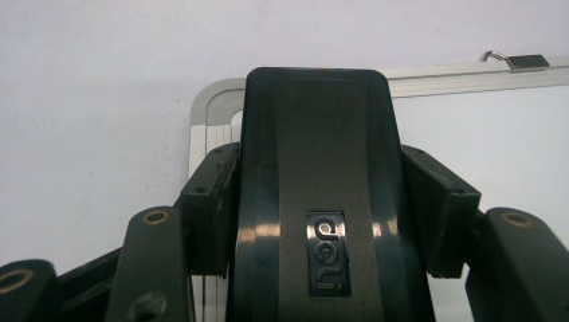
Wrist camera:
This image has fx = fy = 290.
Tell me the distance from the camera to the black eraser at (x=316, y=146). Answer in cm. Reply in plain English. Answer: The depth is 8.8 cm.
Which is closer to where the photo was taken from, the spot at (x=324, y=59) or the spot at (x=226, y=97)? Reply in plain English. Answer: Should be the spot at (x=226, y=97).
how far is the black eraser at (x=316, y=146) from the spot at (x=226, y=97) in real life
Answer in cm. Reply in plain English. Answer: Straight line: 6.2 cm.
Range to the spot at (x=278, y=132), in cm? Reply in plain English. Answer: I'd estimate 9.0 cm.
Compute the norm of the vector from the spot at (x=324, y=59) to the spot at (x=71, y=224). Answer in cm. Reply in plain English. Answer: Estimated: 14.2 cm.
Can you tell me which is farther away, the spot at (x=297, y=167) or the spot at (x=71, y=224)? Reply in plain English. Answer: The spot at (x=71, y=224) is farther.
Which one is deeper in the image, the spot at (x=142, y=274) or the spot at (x=505, y=113)? Reply in plain English. Answer: The spot at (x=505, y=113) is the more distant one.
